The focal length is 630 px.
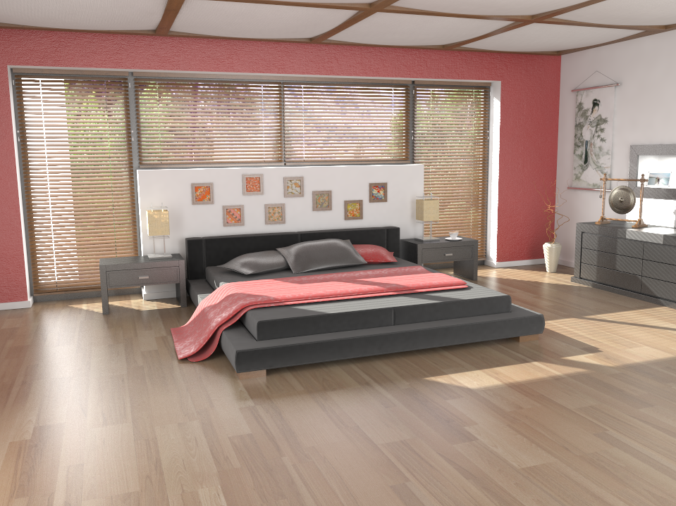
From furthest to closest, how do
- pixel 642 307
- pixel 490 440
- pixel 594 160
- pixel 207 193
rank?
1. pixel 594 160
2. pixel 207 193
3. pixel 642 307
4. pixel 490 440

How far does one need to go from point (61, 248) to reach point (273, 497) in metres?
4.18

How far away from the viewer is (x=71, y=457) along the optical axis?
2.77m

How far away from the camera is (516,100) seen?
23.0ft

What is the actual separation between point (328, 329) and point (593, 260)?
11.0ft

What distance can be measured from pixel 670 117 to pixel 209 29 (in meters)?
4.25

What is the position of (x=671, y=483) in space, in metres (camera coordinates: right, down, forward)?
(1.33, 0.92, 2.50)

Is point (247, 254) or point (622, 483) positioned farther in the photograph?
point (247, 254)

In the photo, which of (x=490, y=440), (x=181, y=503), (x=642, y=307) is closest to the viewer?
(x=181, y=503)

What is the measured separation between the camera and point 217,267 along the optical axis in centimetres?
569

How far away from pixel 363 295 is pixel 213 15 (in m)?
2.35

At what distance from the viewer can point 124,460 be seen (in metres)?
2.73

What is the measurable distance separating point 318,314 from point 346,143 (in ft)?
10.0

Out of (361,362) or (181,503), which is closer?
(181,503)

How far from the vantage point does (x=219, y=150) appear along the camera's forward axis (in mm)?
6144

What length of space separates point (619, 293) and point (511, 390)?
2866 mm

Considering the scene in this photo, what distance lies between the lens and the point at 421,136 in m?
6.88

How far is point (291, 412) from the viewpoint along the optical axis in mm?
3230

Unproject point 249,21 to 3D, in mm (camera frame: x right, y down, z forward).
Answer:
(-676, -1764, 4740)

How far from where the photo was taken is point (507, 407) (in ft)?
10.7

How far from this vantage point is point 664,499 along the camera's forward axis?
7.83ft

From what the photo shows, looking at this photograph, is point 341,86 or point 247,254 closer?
point 247,254

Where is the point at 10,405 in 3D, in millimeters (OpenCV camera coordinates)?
(-1764, 821, 3360)
